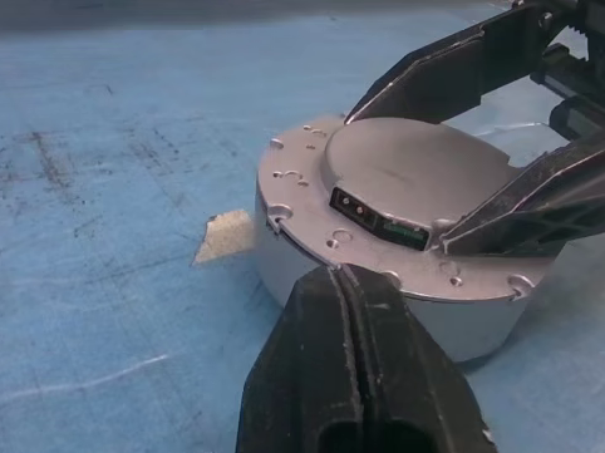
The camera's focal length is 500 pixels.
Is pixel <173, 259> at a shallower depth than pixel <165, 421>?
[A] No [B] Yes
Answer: A
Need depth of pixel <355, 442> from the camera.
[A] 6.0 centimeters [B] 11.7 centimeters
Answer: A
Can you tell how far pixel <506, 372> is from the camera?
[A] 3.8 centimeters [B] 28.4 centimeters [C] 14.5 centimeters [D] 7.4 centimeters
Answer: C
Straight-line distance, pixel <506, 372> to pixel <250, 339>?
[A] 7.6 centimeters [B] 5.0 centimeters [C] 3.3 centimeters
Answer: A
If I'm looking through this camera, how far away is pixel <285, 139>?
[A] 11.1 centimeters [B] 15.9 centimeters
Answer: B
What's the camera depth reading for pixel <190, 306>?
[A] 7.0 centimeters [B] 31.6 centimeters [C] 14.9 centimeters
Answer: C
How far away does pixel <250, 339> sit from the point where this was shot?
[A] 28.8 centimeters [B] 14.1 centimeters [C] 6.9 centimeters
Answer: B
